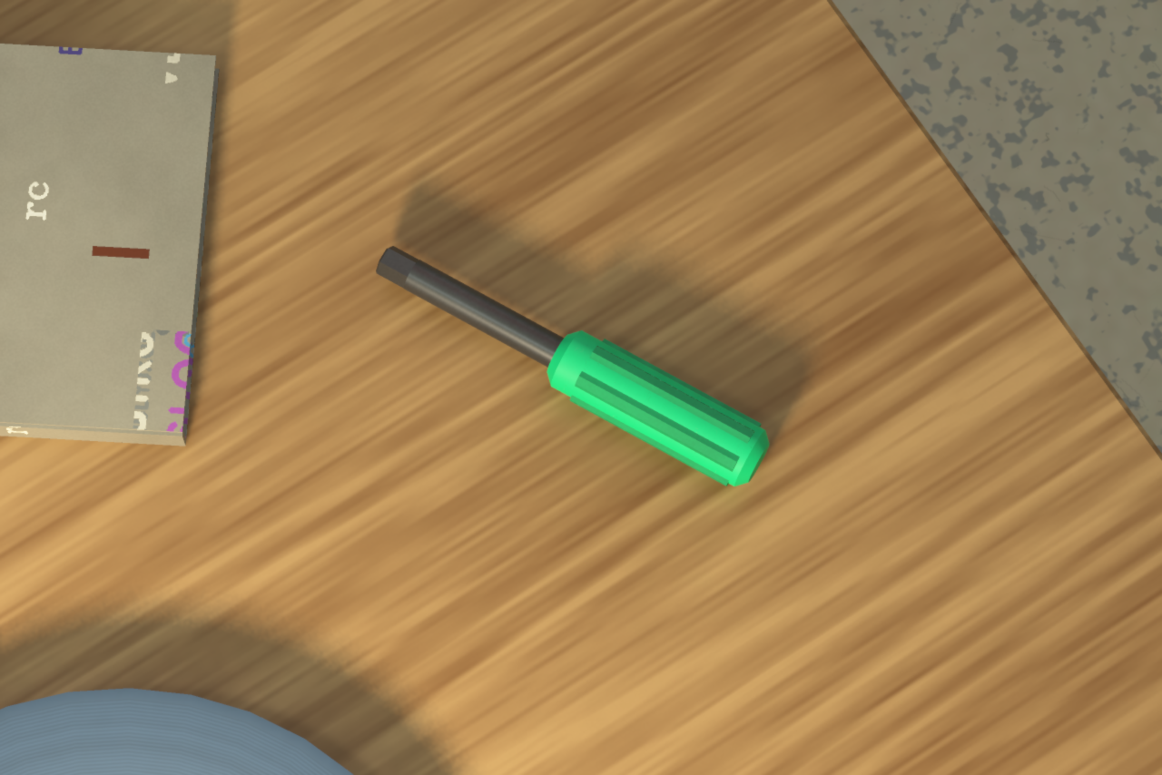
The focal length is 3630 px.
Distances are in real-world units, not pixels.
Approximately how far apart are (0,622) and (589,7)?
0.259 m

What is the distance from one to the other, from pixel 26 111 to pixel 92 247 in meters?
0.048

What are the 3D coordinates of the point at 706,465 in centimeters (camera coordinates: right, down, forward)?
(3.7, 2.3, 105.8)

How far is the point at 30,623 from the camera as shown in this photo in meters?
1.056

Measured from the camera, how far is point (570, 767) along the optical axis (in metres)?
1.046

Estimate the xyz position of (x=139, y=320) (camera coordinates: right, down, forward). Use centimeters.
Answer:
(-13.0, -2.0, 107.0)

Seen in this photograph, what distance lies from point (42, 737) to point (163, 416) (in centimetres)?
10.1

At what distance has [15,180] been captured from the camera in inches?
42.61

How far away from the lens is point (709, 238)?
3.583ft

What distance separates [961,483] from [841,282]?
0.233ft

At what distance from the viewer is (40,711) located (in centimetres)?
103.0

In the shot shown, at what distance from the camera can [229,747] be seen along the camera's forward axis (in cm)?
103.0

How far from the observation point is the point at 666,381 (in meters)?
1.062

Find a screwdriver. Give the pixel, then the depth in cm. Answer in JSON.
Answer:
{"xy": [603, 378], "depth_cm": 105.9}

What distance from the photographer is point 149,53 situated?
3.590 feet
